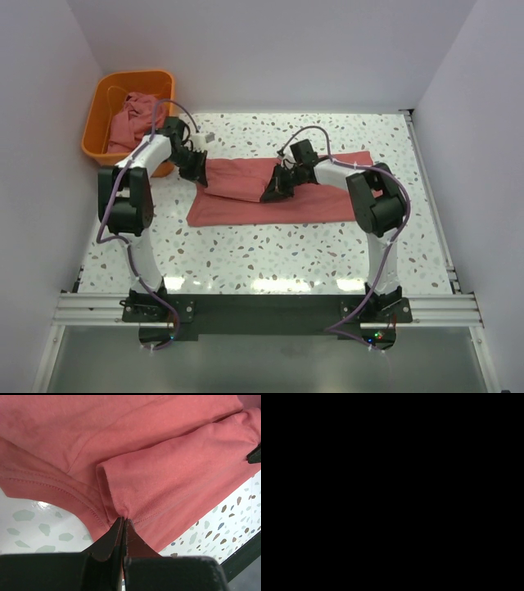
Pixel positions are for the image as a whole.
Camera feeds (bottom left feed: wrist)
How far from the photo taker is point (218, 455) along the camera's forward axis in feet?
0.602

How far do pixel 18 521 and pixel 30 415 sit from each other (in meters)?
0.101

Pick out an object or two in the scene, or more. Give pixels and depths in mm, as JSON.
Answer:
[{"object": "cloth", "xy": [171, 473], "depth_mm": 170}]

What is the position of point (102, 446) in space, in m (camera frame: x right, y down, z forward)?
(-0.029, -0.046, 0.151)

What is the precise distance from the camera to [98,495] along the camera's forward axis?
0.171 m

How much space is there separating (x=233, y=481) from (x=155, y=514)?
0.544 feet

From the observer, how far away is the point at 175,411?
16.8 cm

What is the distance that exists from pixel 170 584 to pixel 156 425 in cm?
16.6

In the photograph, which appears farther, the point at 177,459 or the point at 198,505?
the point at 198,505

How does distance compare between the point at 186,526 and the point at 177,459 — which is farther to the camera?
the point at 186,526

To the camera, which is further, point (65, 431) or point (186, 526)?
point (186, 526)

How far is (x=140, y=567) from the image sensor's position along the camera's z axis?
0.103ft

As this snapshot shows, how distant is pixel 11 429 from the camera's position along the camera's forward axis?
4.28 inches

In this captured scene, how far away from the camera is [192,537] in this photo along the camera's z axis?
0.291 meters

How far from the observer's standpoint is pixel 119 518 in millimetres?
138

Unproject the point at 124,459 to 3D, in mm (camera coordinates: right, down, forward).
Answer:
(-8, -34, 157)

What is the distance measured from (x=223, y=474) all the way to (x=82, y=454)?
0.678 feet

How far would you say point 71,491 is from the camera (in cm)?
15.8
